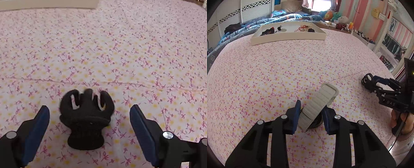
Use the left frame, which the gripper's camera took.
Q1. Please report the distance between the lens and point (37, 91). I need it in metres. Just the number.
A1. 0.156

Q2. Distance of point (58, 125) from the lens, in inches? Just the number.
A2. 5.3

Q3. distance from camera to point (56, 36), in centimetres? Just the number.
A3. 22.5

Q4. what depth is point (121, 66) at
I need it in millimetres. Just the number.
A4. 189

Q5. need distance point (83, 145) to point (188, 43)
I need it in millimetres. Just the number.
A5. 253

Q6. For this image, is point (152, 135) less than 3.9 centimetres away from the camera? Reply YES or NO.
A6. NO

